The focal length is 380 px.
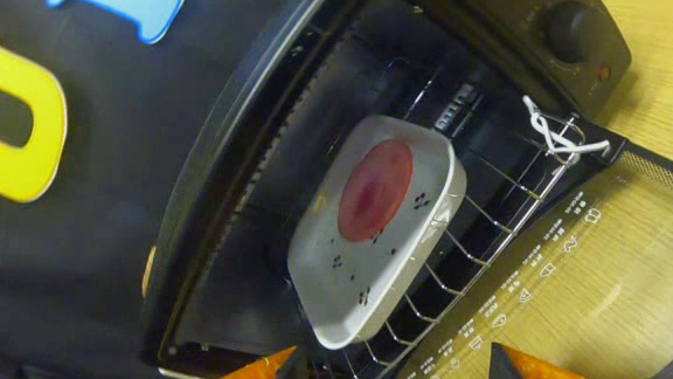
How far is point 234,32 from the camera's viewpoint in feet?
1.79

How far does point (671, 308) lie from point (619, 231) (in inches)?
2.25

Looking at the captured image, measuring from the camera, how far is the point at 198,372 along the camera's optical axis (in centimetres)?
18.9

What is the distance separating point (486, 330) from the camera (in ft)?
0.67

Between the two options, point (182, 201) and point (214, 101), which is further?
point (214, 101)

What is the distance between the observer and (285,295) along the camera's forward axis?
30.4cm

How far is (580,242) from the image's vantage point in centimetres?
17.8

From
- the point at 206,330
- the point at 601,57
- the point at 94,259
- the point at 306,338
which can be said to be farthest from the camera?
the point at 94,259

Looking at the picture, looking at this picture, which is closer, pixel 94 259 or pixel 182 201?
pixel 182 201

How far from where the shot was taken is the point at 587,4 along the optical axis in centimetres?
13.9

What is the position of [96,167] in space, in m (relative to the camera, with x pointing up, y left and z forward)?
(0.049, 0.430, 0.583)

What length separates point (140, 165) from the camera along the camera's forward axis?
23.71 inches

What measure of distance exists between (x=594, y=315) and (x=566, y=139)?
106mm

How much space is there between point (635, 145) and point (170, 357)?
27.7 centimetres

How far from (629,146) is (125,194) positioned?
2.307 ft

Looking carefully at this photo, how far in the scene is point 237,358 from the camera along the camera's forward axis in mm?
215

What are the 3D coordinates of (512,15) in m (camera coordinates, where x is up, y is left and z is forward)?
(0.090, -0.073, 0.140)
